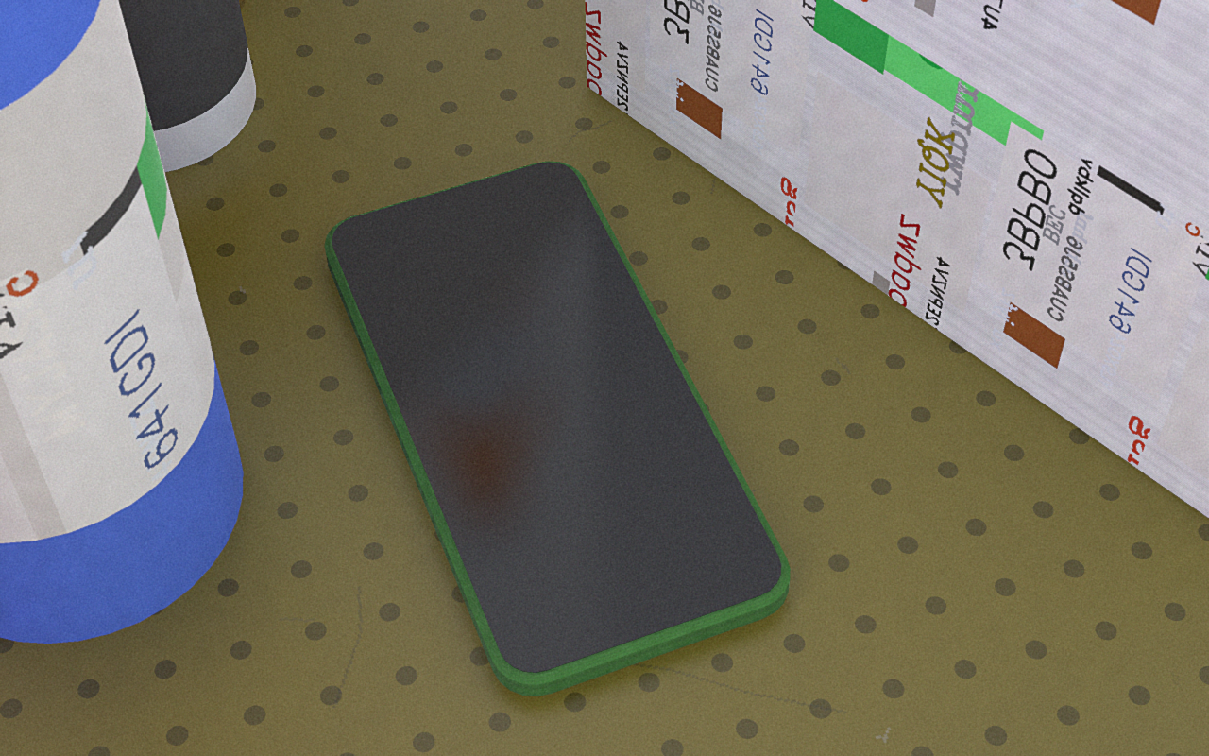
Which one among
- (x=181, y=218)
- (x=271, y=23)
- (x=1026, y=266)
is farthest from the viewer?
(x=271, y=23)

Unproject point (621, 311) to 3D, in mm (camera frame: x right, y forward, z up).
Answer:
(4, 470, 16)

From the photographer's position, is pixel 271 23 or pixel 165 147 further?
pixel 271 23

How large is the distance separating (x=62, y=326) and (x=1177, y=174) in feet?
0.70

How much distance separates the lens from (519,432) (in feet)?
1.47

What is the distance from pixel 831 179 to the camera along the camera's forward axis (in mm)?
470

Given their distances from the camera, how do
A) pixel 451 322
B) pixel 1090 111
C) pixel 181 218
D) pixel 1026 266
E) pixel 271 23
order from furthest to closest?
pixel 271 23
pixel 181 218
pixel 451 322
pixel 1026 266
pixel 1090 111

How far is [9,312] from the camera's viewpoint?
0.34 metres

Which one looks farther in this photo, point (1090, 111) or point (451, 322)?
point (451, 322)

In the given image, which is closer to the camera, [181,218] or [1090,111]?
[1090,111]

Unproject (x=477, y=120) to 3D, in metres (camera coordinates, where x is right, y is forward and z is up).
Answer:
(-0.034, 0.521, 0.068)

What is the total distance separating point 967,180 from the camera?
433 millimetres

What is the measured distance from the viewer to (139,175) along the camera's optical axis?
0.35 metres

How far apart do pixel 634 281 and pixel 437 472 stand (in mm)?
72

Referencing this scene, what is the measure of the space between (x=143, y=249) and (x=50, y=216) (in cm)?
3.0

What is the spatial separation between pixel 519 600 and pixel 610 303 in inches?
3.33

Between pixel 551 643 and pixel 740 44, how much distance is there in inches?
5.91

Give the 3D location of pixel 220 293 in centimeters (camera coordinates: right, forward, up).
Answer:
(-9.5, 48.5, 2.1)

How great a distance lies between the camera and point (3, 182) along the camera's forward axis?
0.32 metres

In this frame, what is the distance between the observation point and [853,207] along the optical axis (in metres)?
0.47

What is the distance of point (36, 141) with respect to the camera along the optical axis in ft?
1.06

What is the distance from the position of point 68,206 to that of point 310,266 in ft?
0.51

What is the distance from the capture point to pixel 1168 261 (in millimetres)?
401
